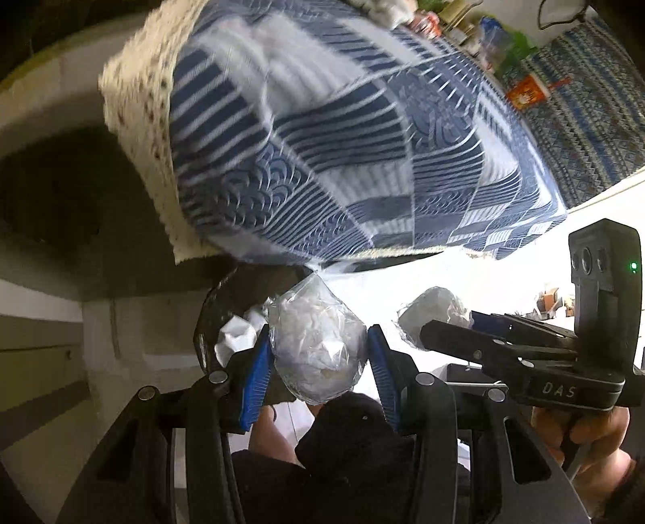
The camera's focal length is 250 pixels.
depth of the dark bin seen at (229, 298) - 16.0 in
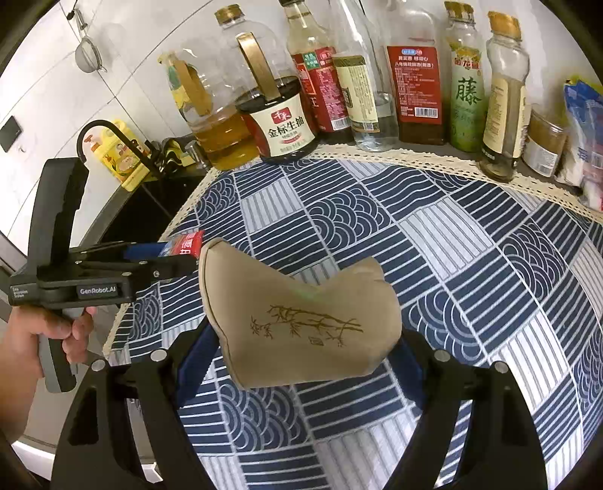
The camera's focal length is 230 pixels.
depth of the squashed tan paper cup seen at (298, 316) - 3.1 in
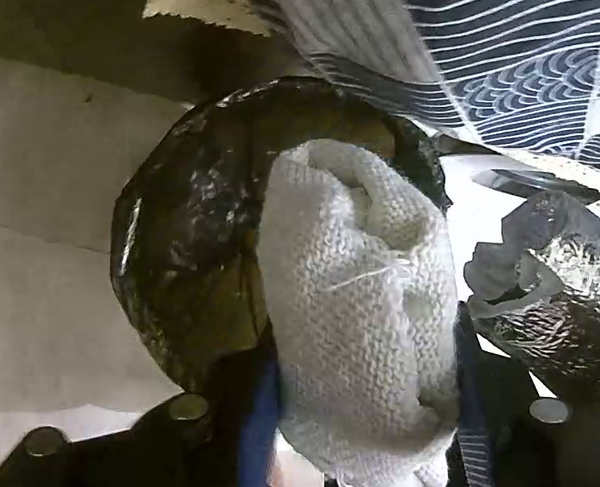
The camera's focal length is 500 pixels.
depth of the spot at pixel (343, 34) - 7.0 in
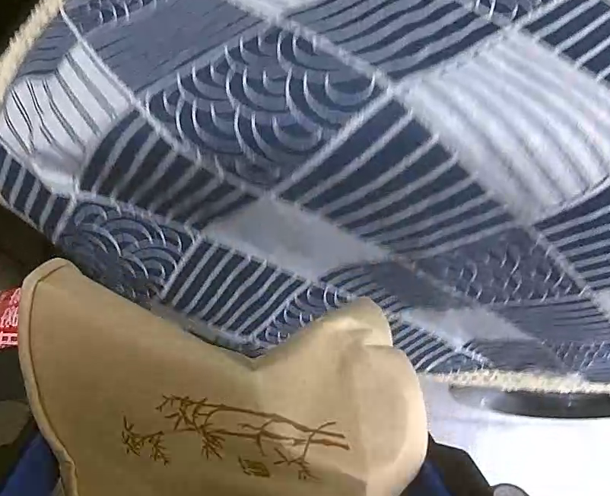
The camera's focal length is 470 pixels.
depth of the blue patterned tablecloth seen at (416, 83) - 6.3 in
